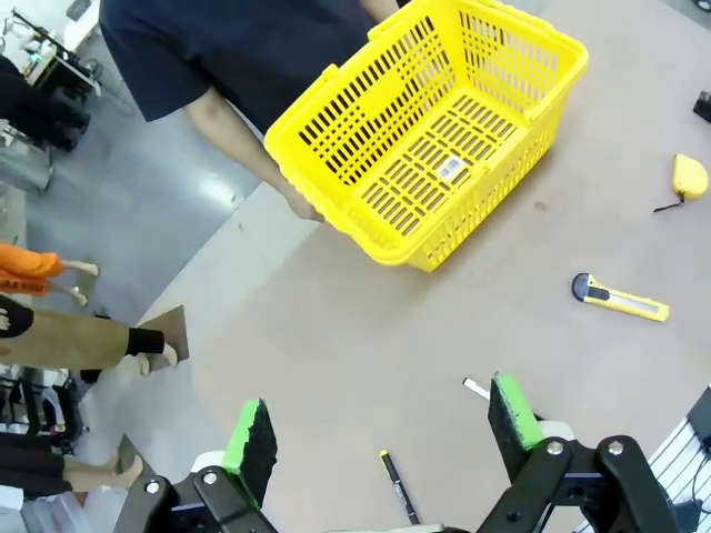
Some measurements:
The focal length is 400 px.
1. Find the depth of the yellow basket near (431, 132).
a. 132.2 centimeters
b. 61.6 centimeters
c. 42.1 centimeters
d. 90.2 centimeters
b. 61.6 centimeters
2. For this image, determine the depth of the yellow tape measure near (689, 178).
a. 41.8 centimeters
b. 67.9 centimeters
a. 41.8 centimeters
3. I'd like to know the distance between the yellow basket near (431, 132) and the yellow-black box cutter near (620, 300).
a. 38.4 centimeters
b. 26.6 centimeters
a. 38.4 centimeters
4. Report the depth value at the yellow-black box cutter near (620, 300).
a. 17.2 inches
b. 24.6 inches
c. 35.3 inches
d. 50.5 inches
a. 17.2 inches
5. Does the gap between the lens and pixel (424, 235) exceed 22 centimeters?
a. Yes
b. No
a. Yes
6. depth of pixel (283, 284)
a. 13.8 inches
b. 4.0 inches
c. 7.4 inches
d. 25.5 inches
d. 25.5 inches
